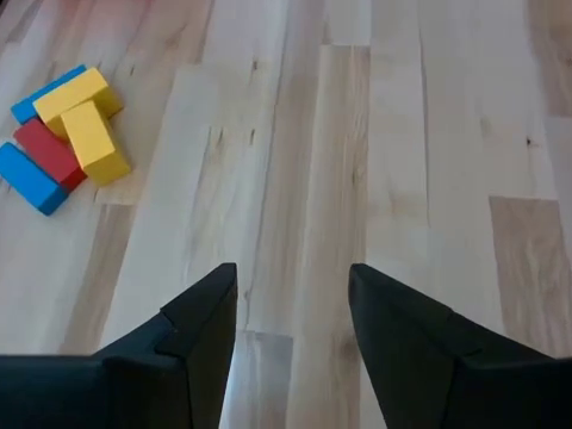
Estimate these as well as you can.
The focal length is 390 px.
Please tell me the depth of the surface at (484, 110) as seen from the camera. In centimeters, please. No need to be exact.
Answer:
~32 cm.
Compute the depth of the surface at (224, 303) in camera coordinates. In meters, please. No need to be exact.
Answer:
~0.08 m.
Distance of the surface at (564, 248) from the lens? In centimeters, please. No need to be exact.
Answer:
~27 cm.
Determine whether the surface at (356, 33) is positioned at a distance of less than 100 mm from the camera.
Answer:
No.
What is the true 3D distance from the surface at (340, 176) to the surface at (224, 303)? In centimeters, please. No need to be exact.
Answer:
~23 cm.
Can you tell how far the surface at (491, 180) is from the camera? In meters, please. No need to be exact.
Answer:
~0.30 m.
